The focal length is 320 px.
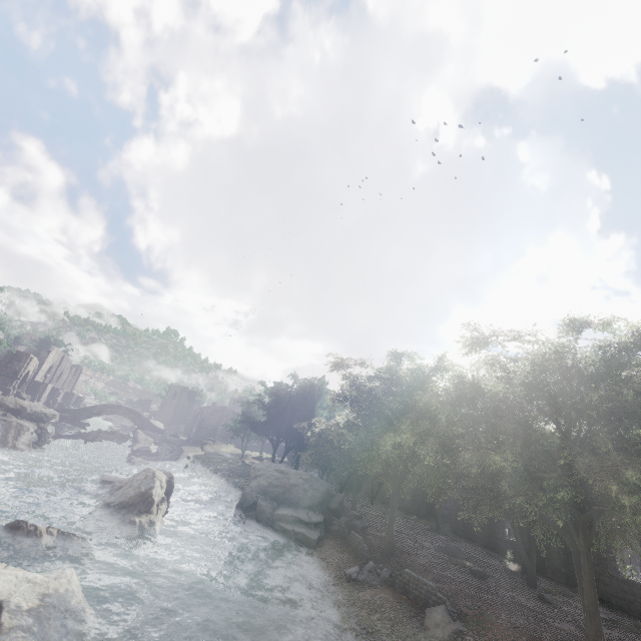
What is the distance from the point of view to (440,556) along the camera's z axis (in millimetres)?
19922

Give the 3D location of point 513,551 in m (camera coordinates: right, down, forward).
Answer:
(14.95, 17.91, 24.86)

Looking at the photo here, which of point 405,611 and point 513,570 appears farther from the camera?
point 513,570

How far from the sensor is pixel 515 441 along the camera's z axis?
538 inches

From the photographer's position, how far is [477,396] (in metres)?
15.5

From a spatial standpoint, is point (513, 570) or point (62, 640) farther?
point (513, 570)

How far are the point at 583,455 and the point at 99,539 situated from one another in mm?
21691

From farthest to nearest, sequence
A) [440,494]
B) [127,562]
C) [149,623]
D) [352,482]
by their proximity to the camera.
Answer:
1. [352,482]
2. [440,494]
3. [127,562]
4. [149,623]

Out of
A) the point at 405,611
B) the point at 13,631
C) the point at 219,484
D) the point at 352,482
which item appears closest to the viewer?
the point at 13,631

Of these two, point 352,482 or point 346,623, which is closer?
point 346,623

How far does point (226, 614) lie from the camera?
12461 millimetres

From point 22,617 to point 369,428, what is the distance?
1682 cm

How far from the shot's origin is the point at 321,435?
28422mm

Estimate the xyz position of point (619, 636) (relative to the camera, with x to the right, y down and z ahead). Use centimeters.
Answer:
(1307, 1381, 1401)

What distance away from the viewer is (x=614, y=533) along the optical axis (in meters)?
13.7

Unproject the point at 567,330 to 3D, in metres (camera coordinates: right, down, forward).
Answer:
(9.66, 0.37, 12.54)

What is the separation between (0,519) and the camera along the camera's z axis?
53.8 feet

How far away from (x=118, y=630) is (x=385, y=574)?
11205 millimetres

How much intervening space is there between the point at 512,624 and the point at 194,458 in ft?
133

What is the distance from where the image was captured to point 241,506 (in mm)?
23828

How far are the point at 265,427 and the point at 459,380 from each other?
25440mm

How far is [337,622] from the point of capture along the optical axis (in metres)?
12.3

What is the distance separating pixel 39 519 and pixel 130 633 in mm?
11598
